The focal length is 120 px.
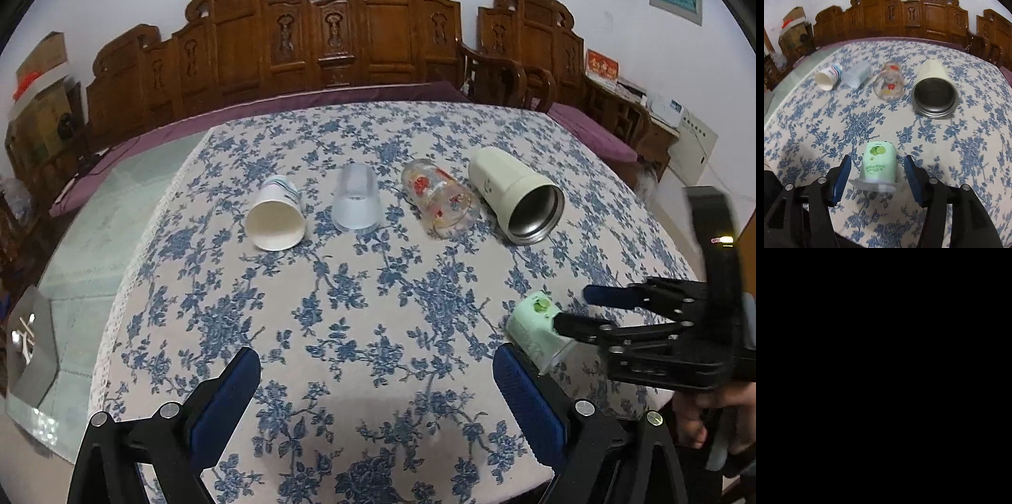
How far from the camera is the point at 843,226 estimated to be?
12.3cm

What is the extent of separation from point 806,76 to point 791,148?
0.405 m

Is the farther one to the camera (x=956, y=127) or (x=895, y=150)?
(x=956, y=127)

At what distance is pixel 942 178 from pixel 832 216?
0.193m

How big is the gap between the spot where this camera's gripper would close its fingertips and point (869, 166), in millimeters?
17

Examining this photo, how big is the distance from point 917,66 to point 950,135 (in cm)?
26.4

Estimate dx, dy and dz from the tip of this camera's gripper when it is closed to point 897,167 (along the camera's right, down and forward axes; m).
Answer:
(0.026, 0.028, 0.053)

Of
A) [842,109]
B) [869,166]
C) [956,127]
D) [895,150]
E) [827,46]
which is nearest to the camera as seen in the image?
[869,166]

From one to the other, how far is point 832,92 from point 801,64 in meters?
0.721

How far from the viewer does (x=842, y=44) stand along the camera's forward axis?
1.121 m

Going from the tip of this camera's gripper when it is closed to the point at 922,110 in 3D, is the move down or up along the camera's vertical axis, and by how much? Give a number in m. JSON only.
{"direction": "up", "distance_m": 0.070}

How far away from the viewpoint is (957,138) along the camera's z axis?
0.651ft

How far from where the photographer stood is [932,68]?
20.1 centimetres

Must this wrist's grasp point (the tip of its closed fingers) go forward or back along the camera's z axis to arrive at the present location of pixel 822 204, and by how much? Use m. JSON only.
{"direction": "back", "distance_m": 0.078}

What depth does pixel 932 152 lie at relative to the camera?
18.9cm

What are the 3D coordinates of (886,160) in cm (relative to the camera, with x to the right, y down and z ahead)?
(-0.2, 4.5, 14.1)

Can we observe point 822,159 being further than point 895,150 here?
Yes

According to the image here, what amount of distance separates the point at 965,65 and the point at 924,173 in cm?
50.2

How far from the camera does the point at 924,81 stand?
0.196 metres

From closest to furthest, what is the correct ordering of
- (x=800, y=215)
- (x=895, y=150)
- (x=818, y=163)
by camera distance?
(x=800, y=215) → (x=895, y=150) → (x=818, y=163)

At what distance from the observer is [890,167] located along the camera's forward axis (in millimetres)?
138

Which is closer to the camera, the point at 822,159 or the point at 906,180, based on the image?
the point at 906,180

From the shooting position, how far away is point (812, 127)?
245 millimetres

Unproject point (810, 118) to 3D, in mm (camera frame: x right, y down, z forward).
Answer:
(-205, -16, 263)

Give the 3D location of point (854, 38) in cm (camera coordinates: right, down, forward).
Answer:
(-39.4, -110.8, 116.7)

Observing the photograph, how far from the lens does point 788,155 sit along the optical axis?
203mm

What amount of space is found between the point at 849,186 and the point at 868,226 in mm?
76
